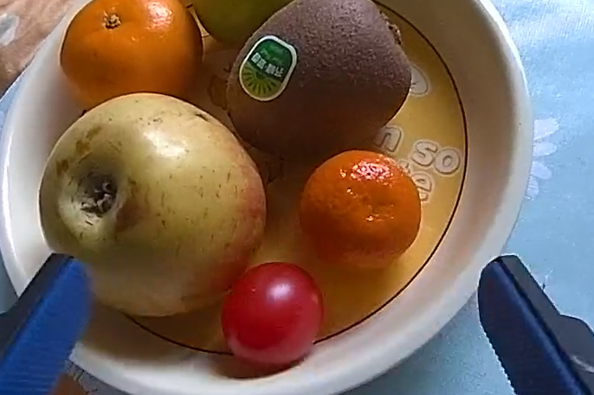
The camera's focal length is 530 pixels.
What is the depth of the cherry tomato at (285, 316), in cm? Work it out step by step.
Real size ≈ 2.9 cm
Edges: (221, 316), (322, 316)
Size in pixels = 322 - 221 = 101 px
Depth = focal length * real size / size in pixels = 530 * 2.9 / 101 = 15.2 cm
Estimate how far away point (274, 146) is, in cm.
17.5
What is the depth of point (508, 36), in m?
0.169
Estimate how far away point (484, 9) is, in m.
0.177
